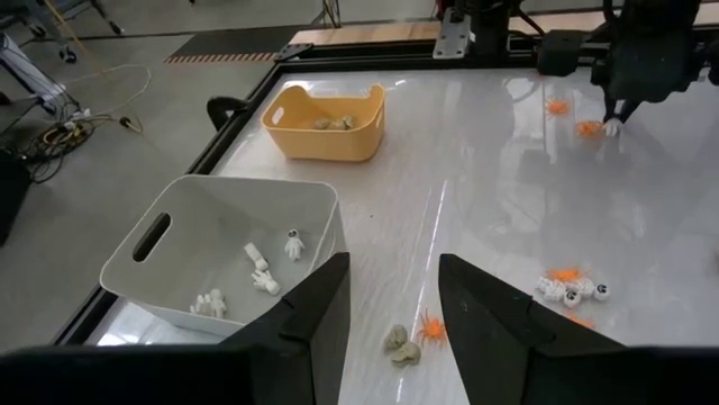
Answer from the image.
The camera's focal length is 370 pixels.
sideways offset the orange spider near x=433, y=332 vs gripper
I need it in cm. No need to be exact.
It comes to 5 cm right.
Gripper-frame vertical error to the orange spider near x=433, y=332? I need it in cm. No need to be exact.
It's 15 cm down.
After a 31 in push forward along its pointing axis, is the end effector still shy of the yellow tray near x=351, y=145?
No.
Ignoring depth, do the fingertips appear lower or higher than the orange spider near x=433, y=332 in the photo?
In the photo, the fingertips appear higher than the orange spider near x=433, y=332.
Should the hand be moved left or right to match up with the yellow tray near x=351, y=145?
Hmm, left.
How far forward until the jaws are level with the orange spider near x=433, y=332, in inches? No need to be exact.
6 in along the approach axis.
